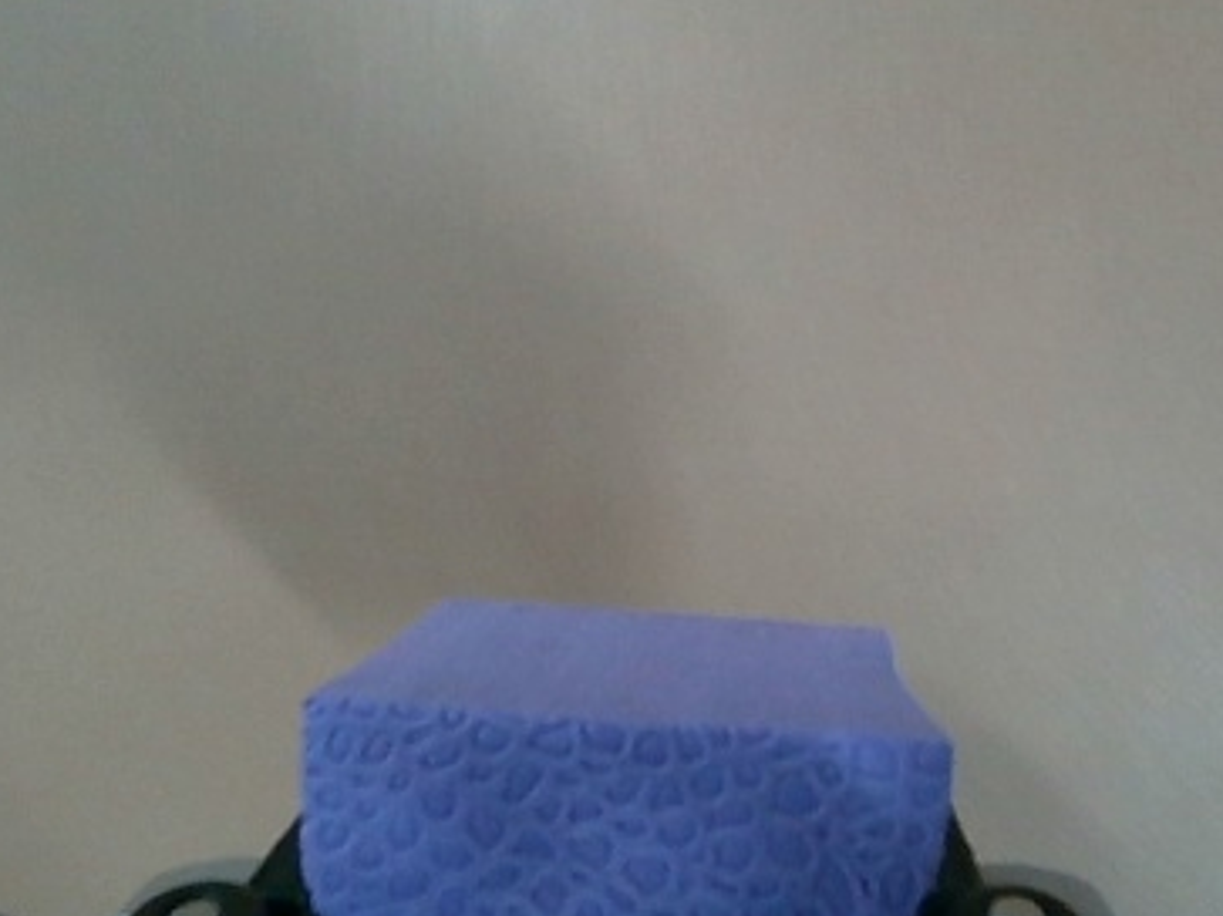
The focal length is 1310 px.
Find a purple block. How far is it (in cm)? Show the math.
Pixel: (624, 853)
Endpoints: (304, 872), (934, 872)
Apparent size = 934 - 304 = 630 px
Physical size: about 5.3 cm
Distance from the camera = focal length * physical size / apparent size = 1310 * 5.3 / 630 = 11.0 cm
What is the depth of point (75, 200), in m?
0.259
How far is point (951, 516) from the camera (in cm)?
25.8
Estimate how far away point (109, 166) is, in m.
0.259
